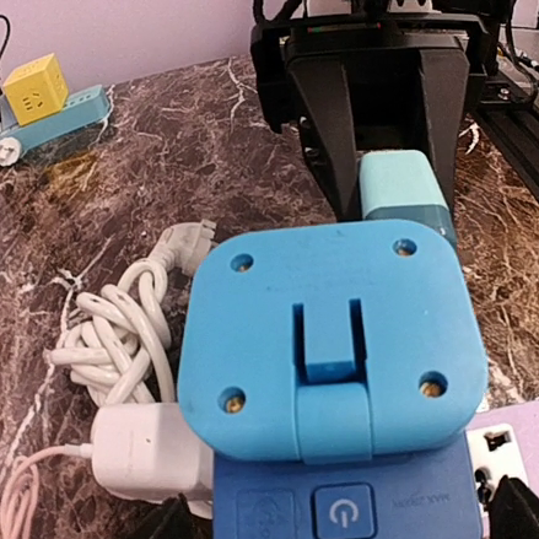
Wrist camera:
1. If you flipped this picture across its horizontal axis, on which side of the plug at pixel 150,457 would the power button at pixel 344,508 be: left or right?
right
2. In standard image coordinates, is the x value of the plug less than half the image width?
yes
